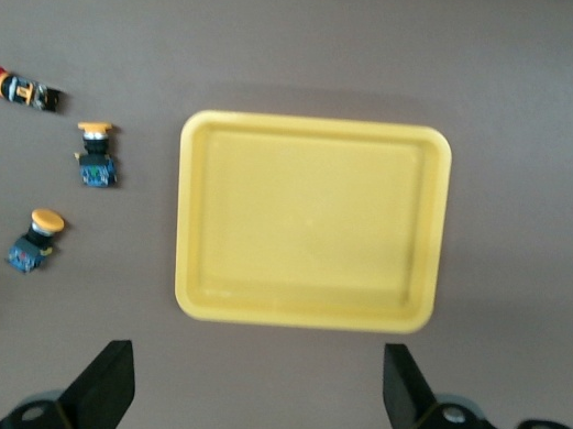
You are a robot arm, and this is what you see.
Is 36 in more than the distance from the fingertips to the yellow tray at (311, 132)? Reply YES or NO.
YES.

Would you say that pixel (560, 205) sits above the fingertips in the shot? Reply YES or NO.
YES.

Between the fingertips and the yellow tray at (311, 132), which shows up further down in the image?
The fingertips.

